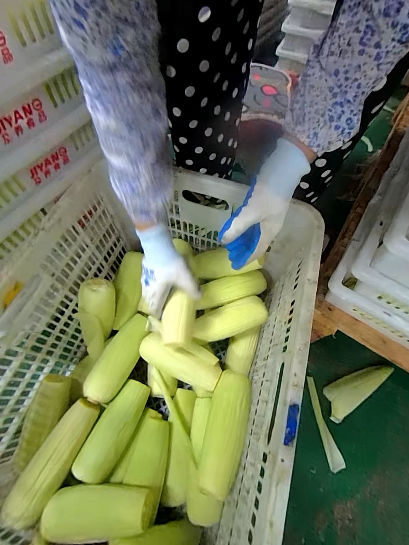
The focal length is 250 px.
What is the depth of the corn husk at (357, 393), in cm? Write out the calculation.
Endpoints: (331, 420), (390, 366)
Actual span ~ 18.9 cm
Span in the image = sqrt((390 - 331)**2 + (420 - 366)**2) = 80 px
Distance = focal length * actual span / span in the image = 250 * 18.9 / 80 = 59.1 cm
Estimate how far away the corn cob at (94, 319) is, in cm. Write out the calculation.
Endpoints: (97, 278), (94, 361)
Actual span ~ 17.0 cm
Span in the image = sqrt((97 - 94)**2 + (361 - 278)**2) = 83 px
Distance = focal length * actual span / span in the image = 250 * 17.0 / 83 = 51.2 cm
